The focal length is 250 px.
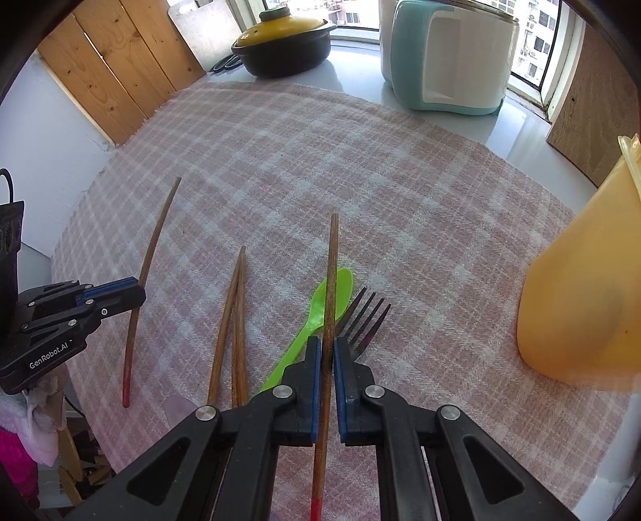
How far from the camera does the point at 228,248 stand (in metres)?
0.194

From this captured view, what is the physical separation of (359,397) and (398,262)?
11.0 cm

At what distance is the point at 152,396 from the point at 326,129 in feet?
1.016

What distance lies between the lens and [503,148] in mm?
187

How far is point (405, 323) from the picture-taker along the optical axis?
153 millimetres

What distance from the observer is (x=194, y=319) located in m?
0.180

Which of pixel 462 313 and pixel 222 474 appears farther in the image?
pixel 462 313

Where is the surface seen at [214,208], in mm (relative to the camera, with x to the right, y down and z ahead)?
(-102, -67, 212)

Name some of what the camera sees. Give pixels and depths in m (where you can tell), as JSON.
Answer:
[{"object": "yellow lid", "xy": [282, 27]}, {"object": "green plastic spoon", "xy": [320, 308]}, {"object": "metal fork", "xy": [367, 316], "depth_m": 0.158}, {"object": "orange cup", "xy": [580, 289]}]

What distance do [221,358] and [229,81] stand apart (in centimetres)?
47.0

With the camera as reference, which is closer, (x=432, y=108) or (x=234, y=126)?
(x=432, y=108)

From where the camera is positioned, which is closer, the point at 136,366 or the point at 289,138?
the point at 136,366

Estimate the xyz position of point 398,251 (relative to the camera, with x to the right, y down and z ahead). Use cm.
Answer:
(5.4, -1.9, 16.9)

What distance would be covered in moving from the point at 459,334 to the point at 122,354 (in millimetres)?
303

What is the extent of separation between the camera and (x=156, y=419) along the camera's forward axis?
0.513ft

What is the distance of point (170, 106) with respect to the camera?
345 mm

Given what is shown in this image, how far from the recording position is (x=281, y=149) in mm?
223

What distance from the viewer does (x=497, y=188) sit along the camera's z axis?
0.171 metres
